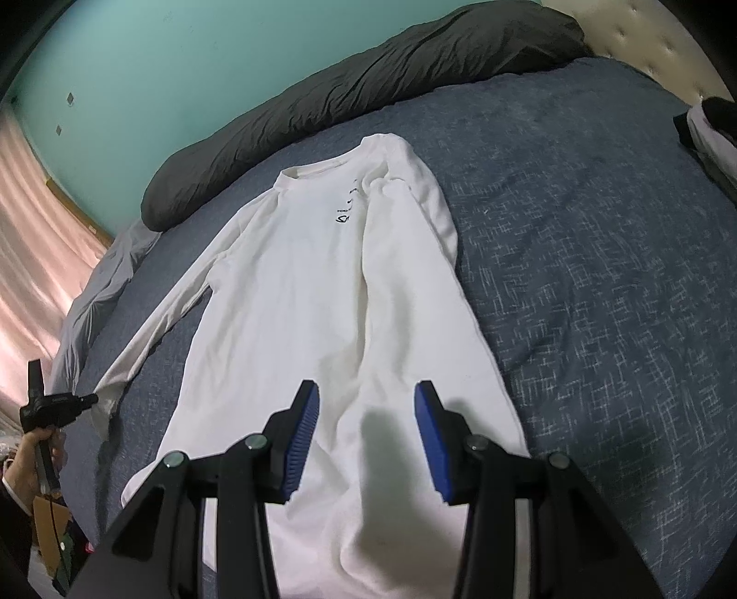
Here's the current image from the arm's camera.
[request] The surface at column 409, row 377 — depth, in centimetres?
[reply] About 16.1 centimetres from the camera.
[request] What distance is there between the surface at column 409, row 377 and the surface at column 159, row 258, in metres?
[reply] Around 0.990 metres.
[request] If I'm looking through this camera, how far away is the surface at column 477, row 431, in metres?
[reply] It's roughly 0.123 metres from the lens.
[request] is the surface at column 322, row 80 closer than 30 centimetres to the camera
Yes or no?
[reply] no
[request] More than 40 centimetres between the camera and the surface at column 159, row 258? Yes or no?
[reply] yes
